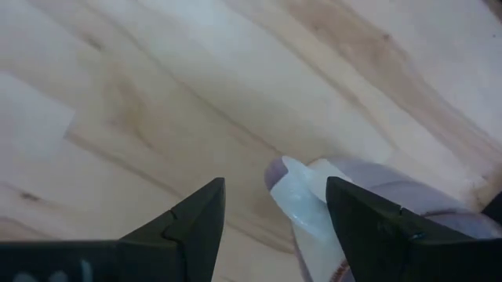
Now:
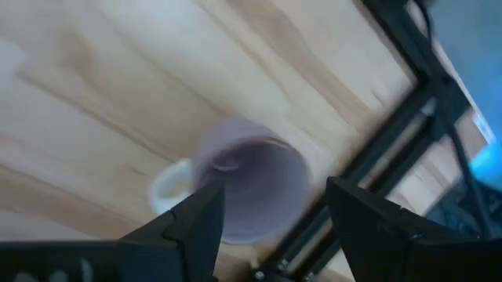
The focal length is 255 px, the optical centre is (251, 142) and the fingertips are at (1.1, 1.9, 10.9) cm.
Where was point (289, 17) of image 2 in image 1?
[393, 37]
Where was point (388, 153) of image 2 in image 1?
out of view
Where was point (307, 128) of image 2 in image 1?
[415, 178]
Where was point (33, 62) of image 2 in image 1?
[81, 121]
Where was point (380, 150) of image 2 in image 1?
out of view
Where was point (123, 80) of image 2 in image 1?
[179, 134]
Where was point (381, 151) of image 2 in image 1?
out of view
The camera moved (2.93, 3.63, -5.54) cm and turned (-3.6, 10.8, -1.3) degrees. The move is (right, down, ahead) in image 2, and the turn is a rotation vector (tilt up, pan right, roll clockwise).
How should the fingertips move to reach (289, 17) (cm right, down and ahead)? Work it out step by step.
Match in image 1: (393, 37)
Lens distortion: small
Corrected for the turn = (393, 37) rotated by (3.6, -10.8, 1.3) degrees = (340, 30)
Parallax in x = 340 - 289 = 51 px
Pixels from centre = 340 - 251 = 89 px
Depth = (focal length * move right - pixels from centre * move ahead) / parallax = (255 * 2.93 - 89 * (-5.54)) / 51 = (747.15 - (-493.06)) / 51 = 1240.21 / 51 = 24.3 cm
Right of the camera = (x - centre x) * depth / focal length = (289 - 251) * 24.3 / 255 = 3.6 cm
Down from the camera = (y - centre y) * depth / focal length = (17 - 142) * 24.3 / 255 = -11.9 cm
From the fingertips = (right, down, depth) - fingertips = (3.6, -11.9, 24.3) - (1.1, 1.9, 10.9) = (2.5, -13.8, 13.4) cm
Between the fingers? no
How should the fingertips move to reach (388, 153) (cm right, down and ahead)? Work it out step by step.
Match in image 1: out of view, so can't triangulate
Depth by eye ~ 32.0 cm
Right of the camera = (x - centre x) * depth / focal length = (388 - 251) * 32.0 / 255 = 17.2 cm
Down from the camera = (y - centre y) * depth / focal length = (153 - 142) * 32.0 / 255 = 1.4 cm
From the fingertips = (right, down, depth) - fingertips = (17.2, 1.4, 32.0) - (1.1, 1.9, 10.9) = (16.1, -0.5, 21.1) cm
Between the fingers? no
